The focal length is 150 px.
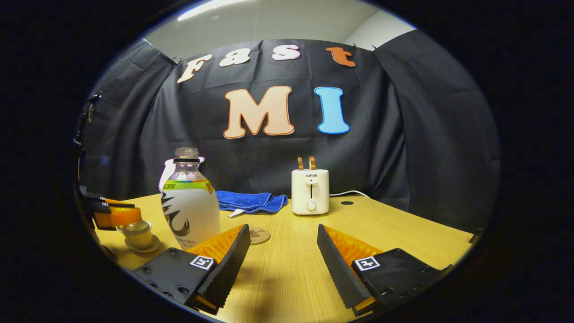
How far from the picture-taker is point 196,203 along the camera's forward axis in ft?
0.367

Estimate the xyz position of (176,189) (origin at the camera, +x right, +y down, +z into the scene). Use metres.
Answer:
(-0.104, 0.026, 0.103)

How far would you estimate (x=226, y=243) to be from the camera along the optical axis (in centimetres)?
10.1

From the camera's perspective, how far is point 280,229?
1.212ft

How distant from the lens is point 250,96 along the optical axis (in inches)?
27.32

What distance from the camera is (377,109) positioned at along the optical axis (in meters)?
0.655

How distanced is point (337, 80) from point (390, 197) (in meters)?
0.850

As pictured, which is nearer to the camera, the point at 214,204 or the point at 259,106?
the point at 214,204

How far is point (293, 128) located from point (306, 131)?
71 millimetres

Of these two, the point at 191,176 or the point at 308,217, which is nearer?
the point at 191,176

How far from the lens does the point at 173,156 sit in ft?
2.546

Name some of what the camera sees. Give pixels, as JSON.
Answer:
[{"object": "water bottle", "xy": [190, 208]}, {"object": "teacup", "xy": [140, 239]}]

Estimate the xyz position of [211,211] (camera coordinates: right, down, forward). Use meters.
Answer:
(-0.080, 0.055, 0.129)

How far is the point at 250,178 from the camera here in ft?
2.540

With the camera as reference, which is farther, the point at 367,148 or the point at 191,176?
the point at 367,148

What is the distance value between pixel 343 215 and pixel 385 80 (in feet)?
3.179

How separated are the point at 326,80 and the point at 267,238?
908 millimetres

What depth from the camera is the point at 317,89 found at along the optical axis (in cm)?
69.3
